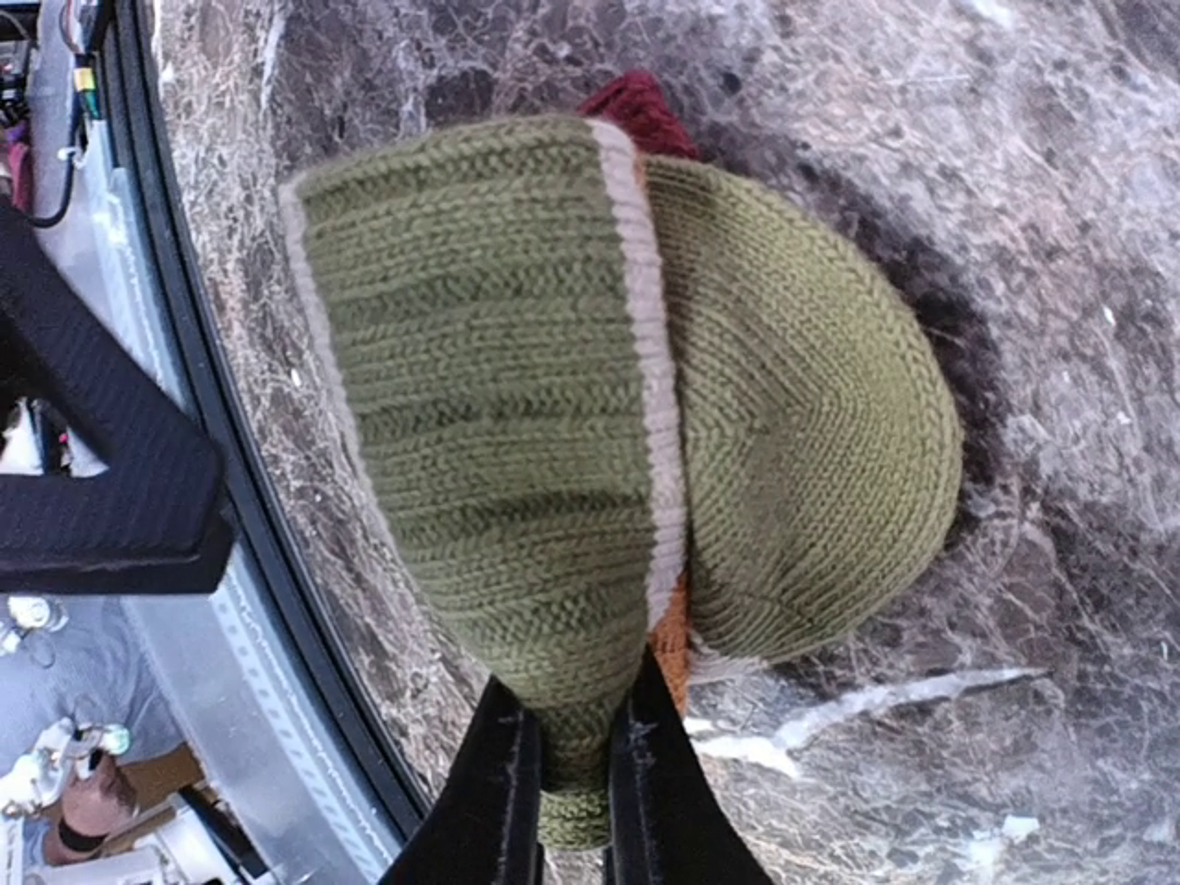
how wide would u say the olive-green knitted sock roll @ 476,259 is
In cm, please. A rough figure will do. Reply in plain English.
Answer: I'd put it at 3 centimeters.
